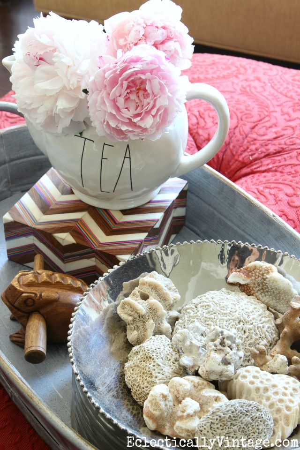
Q: hmm, the pitcher handle near (219, 133) or the pink peony flower near (56, 71), which one is actually larger
Tell me briefly.
A: The bigger one is the pink peony flower.
Q: Any idea how wide the wooden mallet stick is? Tell me briefly.
A: Looks like 2.0cm.
Q: Let's figure out how wide the white coral piece near (229, 318) is. Tell me briefly.
A: Looks like 8.6cm.
Q: the pitcher handle near (219, 133) broader than 2.4cm
A: Yes.
